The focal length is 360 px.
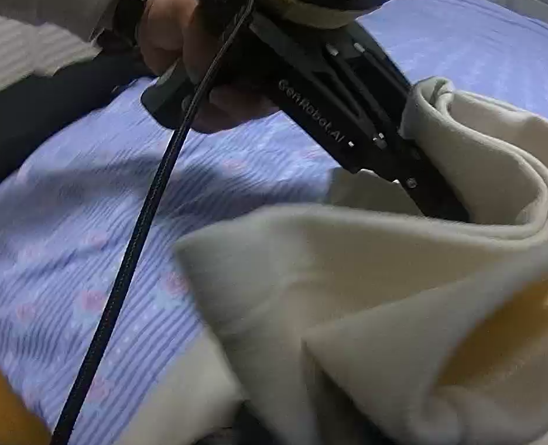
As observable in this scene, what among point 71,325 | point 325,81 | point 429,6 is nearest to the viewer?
point 325,81

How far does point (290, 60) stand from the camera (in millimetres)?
162

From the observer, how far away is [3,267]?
27.8 cm

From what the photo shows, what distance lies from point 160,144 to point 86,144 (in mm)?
113

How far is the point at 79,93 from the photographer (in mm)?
466

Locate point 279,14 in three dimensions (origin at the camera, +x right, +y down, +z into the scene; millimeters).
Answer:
(0, -110, 170)

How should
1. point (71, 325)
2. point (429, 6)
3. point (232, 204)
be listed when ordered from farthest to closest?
point (429, 6) > point (232, 204) > point (71, 325)

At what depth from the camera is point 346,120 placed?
16.6cm

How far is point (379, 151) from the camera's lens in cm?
16.8

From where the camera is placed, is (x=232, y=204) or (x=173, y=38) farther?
(x=232, y=204)

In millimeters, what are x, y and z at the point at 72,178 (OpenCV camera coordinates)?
(-228, -55, 364)

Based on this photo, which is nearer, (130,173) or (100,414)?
(100,414)

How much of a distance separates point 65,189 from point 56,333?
0.604 ft

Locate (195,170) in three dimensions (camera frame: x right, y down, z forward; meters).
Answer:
(-0.076, -0.051, 0.345)

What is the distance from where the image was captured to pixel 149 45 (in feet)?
0.818

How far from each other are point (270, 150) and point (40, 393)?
299 millimetres

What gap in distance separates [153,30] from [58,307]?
220 millimetres

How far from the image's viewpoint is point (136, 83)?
0.546m

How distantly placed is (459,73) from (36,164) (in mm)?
735

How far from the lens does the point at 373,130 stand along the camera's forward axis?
0.564 feet

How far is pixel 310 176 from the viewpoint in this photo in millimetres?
331

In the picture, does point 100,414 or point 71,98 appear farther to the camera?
point 71,98

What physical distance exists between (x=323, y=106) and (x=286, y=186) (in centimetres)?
15.8
